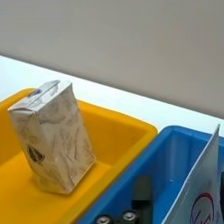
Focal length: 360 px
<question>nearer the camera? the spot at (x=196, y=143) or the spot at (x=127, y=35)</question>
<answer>The spot at (x=196, y=143).</answer>
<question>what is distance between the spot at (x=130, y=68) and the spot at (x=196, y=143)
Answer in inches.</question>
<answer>8.6 inches.</answer>
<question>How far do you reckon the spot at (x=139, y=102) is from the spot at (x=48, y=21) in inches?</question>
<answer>7.5 inches.</answer>
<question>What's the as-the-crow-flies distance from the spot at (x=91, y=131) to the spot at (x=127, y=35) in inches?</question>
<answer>6.6 inches.</answer>
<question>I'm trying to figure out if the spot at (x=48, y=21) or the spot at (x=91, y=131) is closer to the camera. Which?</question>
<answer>The spot at (x=91, y=131).</answer>
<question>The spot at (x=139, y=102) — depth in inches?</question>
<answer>20.4 inches.</answer>
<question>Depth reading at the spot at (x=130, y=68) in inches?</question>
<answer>20.7 inches.</answer>
